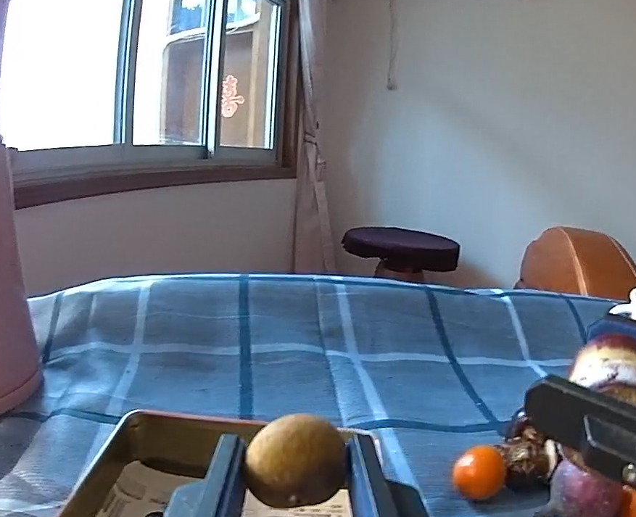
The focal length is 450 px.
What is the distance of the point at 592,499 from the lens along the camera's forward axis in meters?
0.19

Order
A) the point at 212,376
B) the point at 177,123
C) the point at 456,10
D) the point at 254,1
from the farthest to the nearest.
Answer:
the point at 456,10, the point at 254,1, the point at 177,123, the point at 212,376

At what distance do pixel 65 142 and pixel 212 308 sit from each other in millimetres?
1097

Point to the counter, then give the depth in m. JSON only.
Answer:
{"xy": [278, 349], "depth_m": 0.398}

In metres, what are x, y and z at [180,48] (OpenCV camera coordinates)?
(-0.538, -0.883, 1.622)

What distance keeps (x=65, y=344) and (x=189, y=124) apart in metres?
1.56

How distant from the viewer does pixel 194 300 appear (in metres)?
0.44

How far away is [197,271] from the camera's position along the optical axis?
176.3cm

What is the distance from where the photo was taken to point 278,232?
7.846 feet

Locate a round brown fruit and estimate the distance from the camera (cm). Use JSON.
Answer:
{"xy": [295, 469], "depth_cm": 9.7}

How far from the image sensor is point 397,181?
2579 millimetres

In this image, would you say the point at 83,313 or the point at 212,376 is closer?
the point at 212,376

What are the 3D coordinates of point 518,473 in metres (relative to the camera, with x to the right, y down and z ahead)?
(0.134, 0.135, 0.244)

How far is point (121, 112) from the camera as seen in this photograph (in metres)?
1.35

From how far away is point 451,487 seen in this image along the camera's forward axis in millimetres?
247

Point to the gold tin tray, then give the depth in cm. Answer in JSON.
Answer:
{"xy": [104, 469], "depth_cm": 19.4}

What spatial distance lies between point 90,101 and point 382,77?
1.76 meters

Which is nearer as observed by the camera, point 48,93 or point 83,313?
point 83,313

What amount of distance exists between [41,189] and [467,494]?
1.21m

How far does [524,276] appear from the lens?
200.6 centimetres
